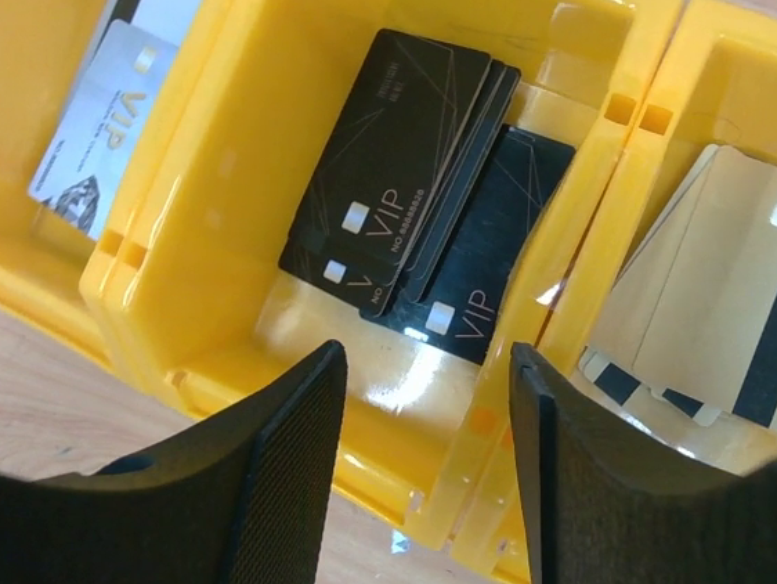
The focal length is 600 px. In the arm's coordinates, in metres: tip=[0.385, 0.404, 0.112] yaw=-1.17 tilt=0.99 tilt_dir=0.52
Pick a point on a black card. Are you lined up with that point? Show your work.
Black card: pixel (451, 320)
Where the gripper would land if lowered straight down: (470, 356)
Offset right in the image: about -0.007 m
Offset up in the image: about 0.014 m
Image right, in the arm's axes = (cos(yaw), sin(yaw)) = (cos(-1.17), sin(-1.17)) = (0.390, -0.921)
Image up, in the arm's axes = (-sin(yaw), cos(yaw)) = (0.921, 0.390)
Move = offset right * image right + offset up * image up = -0.007 * (0.390, -0.921) + 0.014 * (0.921, 0.390) = (0.010, 0.012) m
New position = tip + move = (0.385, 0.404) + (0.010, 0.012) = (0.395, 0.416) m
Distance to move = sqrt(0.010^2 + 0.012^2) = 0.016 m
Lined up (within 0.02 m)? 0.016 < 0.02, so yes
